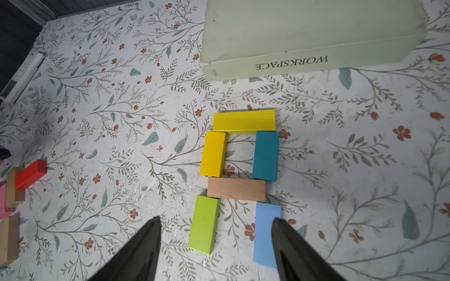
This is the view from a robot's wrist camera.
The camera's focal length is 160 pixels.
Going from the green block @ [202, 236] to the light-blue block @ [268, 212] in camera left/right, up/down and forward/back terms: 7.9 cm to the right, 3.4 cm up and 1.1 cm back.
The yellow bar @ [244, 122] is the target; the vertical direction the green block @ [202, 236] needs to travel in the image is up.
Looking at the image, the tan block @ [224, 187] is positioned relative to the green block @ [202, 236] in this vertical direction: up.
